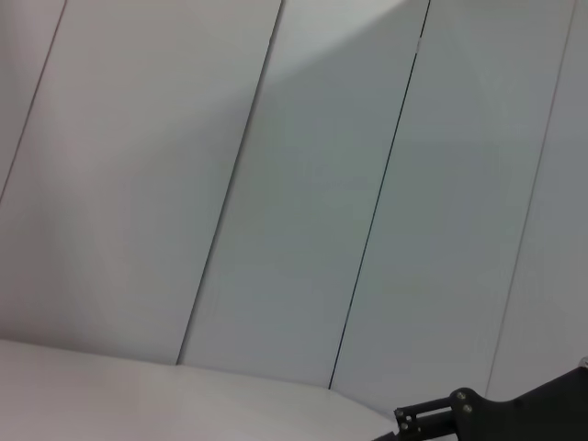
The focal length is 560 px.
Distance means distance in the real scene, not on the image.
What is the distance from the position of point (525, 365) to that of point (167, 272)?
0.650 metres

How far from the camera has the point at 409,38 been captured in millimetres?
1290

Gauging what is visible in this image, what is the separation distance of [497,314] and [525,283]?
7.4cm

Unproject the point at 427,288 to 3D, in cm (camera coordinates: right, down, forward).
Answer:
(28.2, 13.3, 113.4)

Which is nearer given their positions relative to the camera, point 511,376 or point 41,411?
point 41,411

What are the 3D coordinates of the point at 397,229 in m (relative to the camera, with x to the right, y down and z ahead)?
(0.239, 0.013, 1.220)

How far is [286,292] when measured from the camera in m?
1.180

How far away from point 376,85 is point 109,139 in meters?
0.600

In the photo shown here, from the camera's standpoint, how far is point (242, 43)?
1103 millimetres

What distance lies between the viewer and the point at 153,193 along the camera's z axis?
1.027 metres

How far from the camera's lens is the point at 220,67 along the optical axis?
1.082 m

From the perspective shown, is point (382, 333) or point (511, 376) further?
point (382, 333)

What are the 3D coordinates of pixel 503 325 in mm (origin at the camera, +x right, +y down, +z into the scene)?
(382, 181, 999)

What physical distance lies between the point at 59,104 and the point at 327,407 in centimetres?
71.8

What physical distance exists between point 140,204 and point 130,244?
0.075m

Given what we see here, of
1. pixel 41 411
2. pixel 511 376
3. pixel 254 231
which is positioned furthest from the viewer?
pixel 254 231

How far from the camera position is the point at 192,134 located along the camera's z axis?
1.059 meters

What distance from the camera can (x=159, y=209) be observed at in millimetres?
1034

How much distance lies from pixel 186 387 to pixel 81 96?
518 mm

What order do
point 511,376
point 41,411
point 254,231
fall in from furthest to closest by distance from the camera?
point 254,231, point 511,376, point 41,411

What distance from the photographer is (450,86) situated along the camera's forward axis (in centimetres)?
122.4

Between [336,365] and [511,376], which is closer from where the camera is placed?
[511,376]

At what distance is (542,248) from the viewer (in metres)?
0.985
